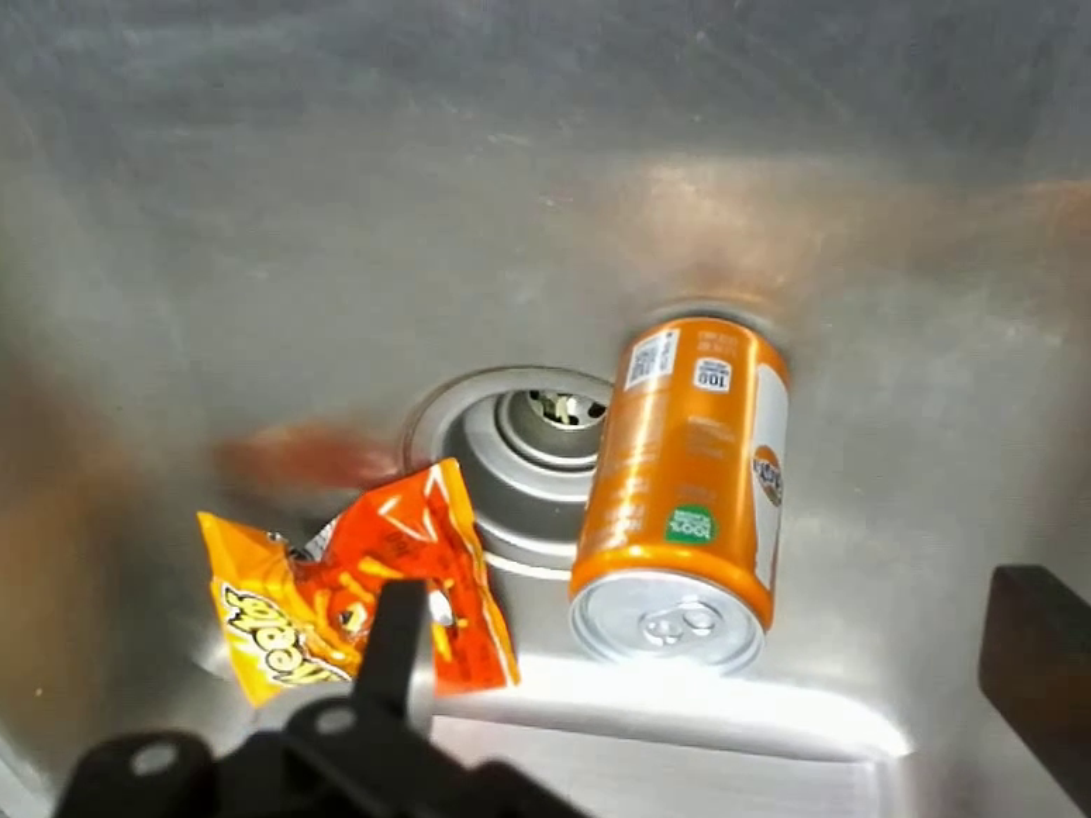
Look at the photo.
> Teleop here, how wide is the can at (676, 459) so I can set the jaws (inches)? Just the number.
2.2
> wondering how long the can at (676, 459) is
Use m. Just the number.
0.109
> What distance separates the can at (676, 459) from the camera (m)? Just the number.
0.290
